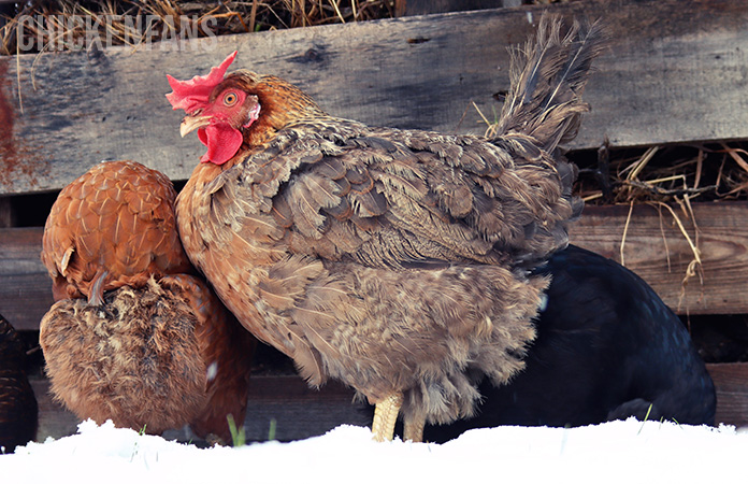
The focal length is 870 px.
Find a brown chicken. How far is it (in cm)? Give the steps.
Pixel: (384, 228)
Edges: (181, 228), (564, 228)
Apparent size = 564 - 181 = 383 px
Actual size: about 29.7 cm
Distance = focal length * actual size / apparent size = 870 * 29.7 / 383 = 67.5 cm
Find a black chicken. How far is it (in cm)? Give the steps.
Pixel: (599, 356)
Edges: (425, 431), (687, 335)
Apparent size = sqrt((687 - 425)^2 + (431 - 335)^2) = 279 px
Actual size: about 24.2 cm
Distance = focal length * actual size / apparent size = 870 * 24.2 / 279 = 75.5 cm
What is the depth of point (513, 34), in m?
0.851
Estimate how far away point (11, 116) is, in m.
0.887
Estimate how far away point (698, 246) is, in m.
0.859
